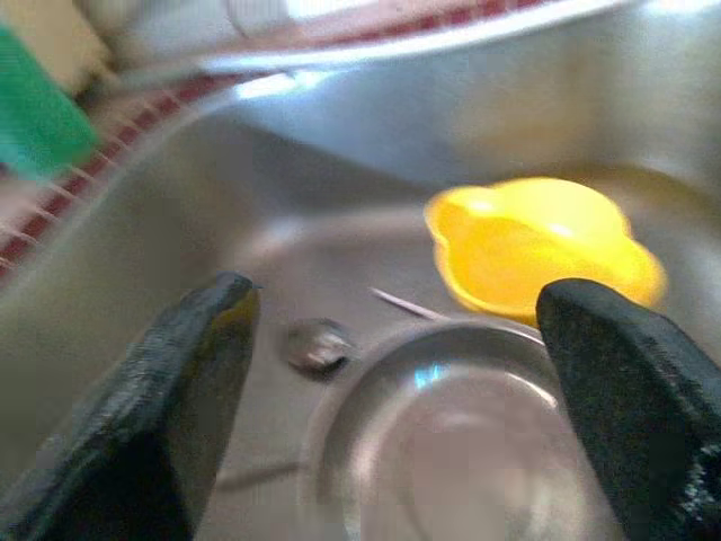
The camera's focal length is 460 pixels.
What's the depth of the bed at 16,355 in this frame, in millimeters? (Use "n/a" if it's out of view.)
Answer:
n/a
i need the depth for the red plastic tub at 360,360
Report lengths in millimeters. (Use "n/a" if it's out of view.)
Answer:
n/a
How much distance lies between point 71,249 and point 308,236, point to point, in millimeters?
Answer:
178
